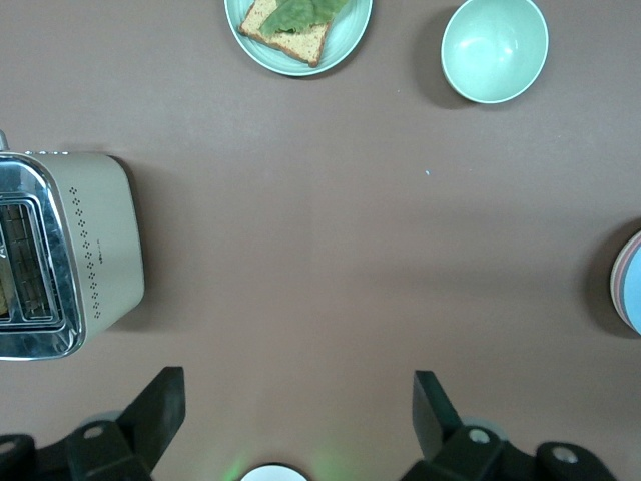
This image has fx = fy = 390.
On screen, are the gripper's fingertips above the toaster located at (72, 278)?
no
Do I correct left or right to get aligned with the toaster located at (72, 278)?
left
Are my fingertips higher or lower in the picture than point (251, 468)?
higher
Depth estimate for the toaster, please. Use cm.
45
